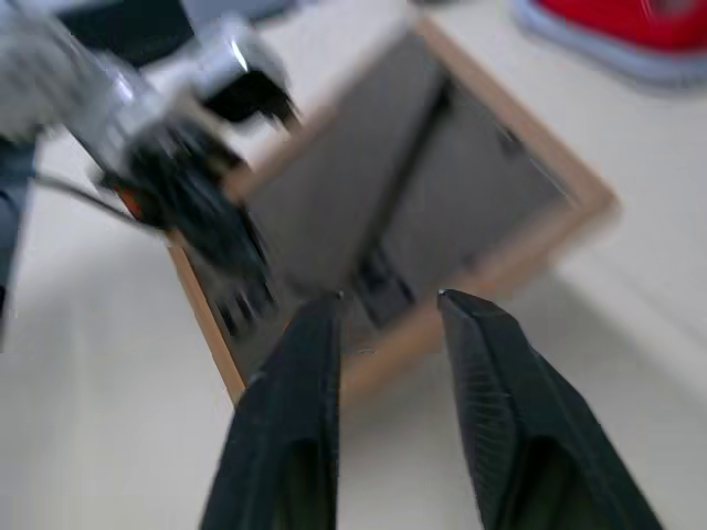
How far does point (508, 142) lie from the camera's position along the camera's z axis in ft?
0.560

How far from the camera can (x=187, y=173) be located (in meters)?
0.224

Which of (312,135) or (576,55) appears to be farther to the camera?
(576,55)

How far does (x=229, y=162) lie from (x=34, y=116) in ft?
0.413

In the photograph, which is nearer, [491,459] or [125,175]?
[491,459]

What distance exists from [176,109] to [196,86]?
2.0 centimetres

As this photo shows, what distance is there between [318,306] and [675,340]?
0.209 meters

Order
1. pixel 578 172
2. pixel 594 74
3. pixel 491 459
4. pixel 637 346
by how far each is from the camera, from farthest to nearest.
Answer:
pixel 594 74 > pixel 637 346 > pixel 578 172 > pixel 491 459

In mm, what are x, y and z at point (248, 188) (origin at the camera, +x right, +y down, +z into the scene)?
(-54, -41, 234)

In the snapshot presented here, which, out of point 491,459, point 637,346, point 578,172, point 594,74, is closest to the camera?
point 491,459

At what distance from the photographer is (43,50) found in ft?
0.796

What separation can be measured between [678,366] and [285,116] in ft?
0.806

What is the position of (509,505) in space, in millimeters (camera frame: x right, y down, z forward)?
(24, 36, 64)

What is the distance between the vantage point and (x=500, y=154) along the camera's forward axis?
17.1 centimetres

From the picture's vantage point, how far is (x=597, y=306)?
22.5 centimetres

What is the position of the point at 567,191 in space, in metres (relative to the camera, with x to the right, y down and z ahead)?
(0.077, -0.026, 0.153)

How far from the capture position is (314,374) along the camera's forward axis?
0.215ft

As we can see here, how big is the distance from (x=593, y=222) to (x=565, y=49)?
328 millimetres

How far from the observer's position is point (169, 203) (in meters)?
0.224

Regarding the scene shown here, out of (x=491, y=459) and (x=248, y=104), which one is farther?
(x=248, y=104)

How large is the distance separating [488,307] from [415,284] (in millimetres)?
91

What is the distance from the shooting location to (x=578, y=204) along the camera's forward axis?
14.9 cm

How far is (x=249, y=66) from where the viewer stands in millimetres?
235
